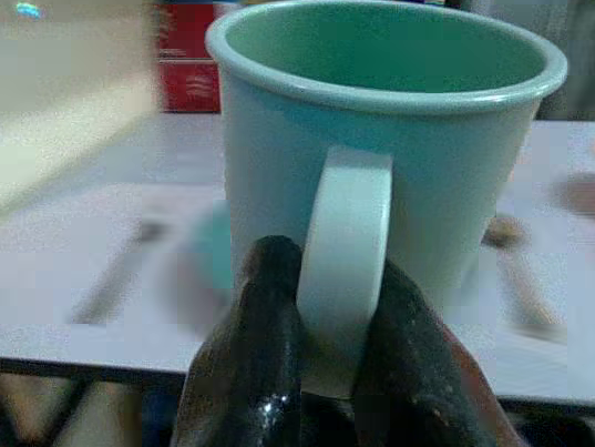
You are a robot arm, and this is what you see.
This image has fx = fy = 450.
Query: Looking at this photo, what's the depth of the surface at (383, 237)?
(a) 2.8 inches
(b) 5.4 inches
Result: (a)
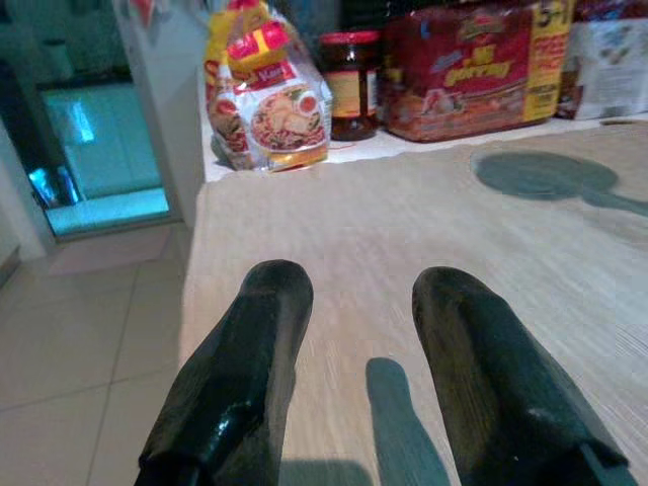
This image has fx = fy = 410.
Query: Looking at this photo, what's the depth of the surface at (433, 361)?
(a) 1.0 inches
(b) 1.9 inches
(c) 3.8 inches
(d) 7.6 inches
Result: (c)
